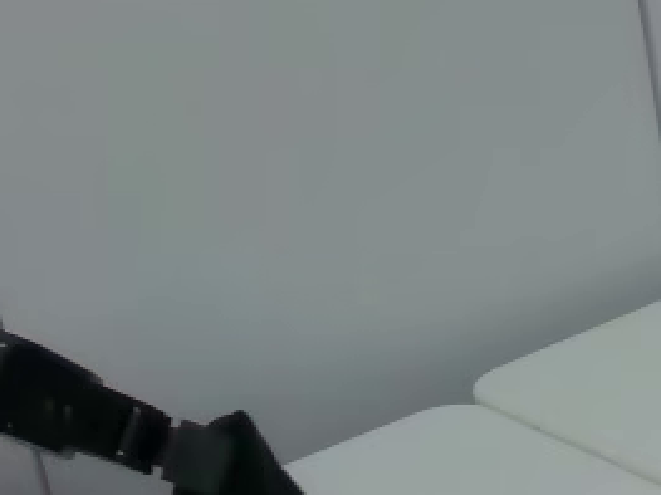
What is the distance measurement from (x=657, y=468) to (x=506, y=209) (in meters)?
0.23

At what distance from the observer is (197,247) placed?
80.8cm

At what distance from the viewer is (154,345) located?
81.1 centimetres

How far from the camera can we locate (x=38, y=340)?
2.595ft

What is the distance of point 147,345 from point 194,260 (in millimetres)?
51

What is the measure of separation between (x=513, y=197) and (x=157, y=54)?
225 mm

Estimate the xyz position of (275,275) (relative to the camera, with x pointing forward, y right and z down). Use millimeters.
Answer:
(827, -30, 15)

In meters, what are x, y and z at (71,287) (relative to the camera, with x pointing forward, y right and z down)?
(0.790, -0.133, 0.020)

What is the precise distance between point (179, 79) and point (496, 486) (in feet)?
0.87

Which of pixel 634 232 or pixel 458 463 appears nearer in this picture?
pixel 458 463

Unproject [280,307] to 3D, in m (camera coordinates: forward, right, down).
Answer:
(0.831, -0.027, 0.033)

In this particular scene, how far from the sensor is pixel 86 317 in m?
0.80

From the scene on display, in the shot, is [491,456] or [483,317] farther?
[483,317]

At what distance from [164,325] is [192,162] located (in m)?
0.09

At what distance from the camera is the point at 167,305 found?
31.84 inches

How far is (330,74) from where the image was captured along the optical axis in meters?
0.81

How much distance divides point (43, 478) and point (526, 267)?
29.3 centimetres

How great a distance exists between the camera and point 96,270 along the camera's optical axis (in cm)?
79.3

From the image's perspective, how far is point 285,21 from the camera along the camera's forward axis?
79.9cm

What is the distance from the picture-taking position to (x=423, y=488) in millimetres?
711
